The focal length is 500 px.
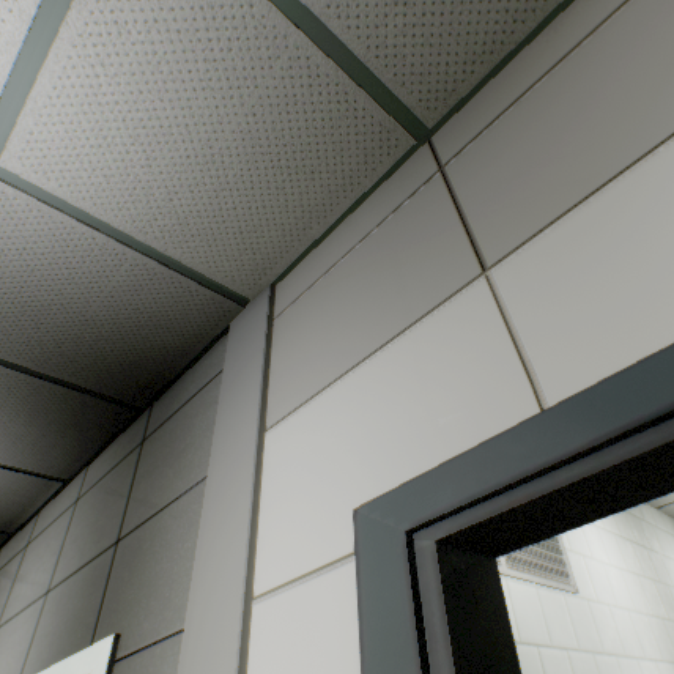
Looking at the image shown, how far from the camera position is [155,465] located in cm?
232

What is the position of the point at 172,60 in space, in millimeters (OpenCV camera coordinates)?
(-452, -774, 1465)

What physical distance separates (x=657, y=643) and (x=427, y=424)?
2.93 metres

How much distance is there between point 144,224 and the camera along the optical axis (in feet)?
6.15

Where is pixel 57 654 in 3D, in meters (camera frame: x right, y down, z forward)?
(-1.16, 1.34, 2.24)

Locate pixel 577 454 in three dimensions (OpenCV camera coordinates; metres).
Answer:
(0.39, 0.19, 0.78)

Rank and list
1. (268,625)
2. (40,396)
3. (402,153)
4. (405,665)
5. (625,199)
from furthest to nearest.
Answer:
(40,396) > (402,153) > (268,625) > (625,199) > (405,665)

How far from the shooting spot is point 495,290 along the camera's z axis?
111 centimetres

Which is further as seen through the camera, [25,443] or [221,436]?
[25,443]

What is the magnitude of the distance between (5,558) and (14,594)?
778mm

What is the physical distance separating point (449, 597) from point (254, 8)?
148 centimetres

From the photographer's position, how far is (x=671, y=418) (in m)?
0.71

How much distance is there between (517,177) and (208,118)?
953mm

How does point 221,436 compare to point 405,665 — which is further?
point 221,436

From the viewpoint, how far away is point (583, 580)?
2634 millimetres

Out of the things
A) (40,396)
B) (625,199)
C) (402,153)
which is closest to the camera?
(625,199)

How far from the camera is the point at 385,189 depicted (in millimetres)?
1739

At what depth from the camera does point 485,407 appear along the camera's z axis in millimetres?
995

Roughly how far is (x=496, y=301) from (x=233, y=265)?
47.7 inches

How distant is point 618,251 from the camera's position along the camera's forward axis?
902mm

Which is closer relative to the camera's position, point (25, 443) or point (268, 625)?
point (268, 625)

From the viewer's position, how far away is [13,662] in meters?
2.66

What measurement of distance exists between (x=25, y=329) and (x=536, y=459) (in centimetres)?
220
